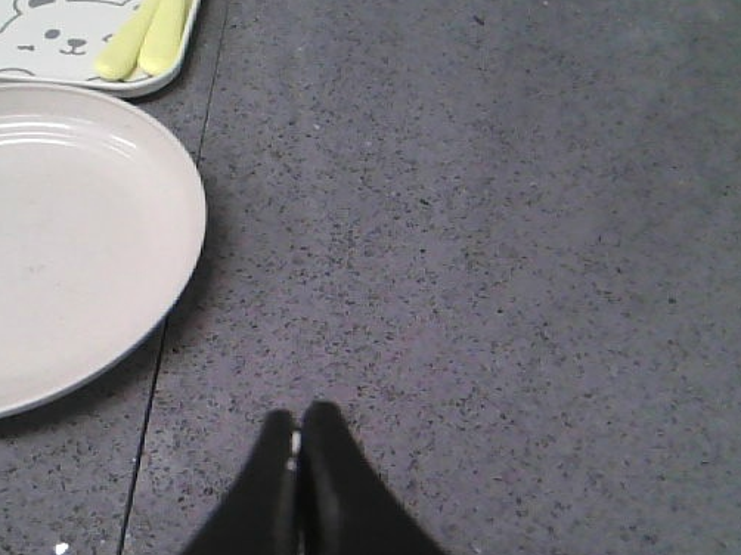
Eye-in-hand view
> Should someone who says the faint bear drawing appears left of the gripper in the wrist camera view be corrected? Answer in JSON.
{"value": "no"}
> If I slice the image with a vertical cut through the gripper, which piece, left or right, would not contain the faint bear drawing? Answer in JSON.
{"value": "right"}
